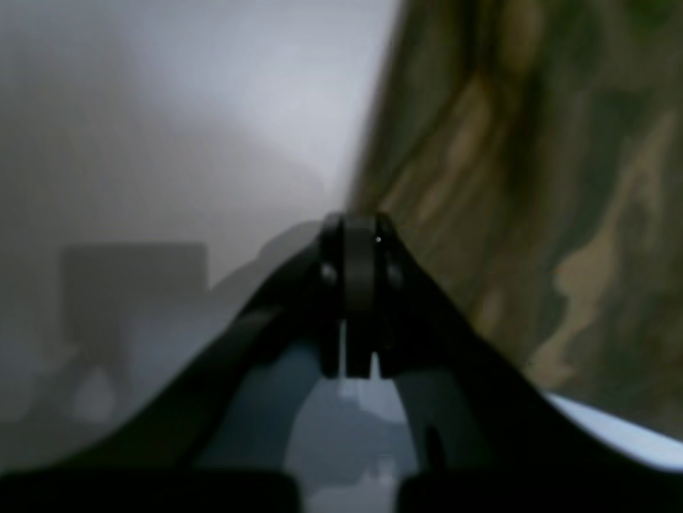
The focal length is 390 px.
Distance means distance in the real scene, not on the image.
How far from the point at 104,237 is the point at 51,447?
0.077 m

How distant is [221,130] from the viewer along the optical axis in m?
0.133

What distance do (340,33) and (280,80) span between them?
0.084 feet

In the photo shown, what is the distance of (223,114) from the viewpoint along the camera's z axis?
0.436 feet

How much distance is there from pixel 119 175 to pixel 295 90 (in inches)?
2.65

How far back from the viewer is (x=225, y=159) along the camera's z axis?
13.3cm

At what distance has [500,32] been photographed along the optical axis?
0.424ft

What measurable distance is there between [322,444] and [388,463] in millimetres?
23

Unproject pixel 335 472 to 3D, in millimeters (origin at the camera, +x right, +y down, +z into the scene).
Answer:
(-2, 72, 127)

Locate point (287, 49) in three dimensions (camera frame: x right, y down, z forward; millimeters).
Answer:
(-18, -70, 132)

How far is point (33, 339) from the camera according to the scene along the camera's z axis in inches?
5.45

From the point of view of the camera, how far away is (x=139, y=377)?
0.442ft

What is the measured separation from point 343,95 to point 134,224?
8.4cm

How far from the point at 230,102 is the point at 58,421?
0.415ft

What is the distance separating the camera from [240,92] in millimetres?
133

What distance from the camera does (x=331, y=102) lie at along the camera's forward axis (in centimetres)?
13.0

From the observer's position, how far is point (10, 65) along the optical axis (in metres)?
0.139

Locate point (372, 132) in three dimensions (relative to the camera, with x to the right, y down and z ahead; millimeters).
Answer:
(10, -42, 130)
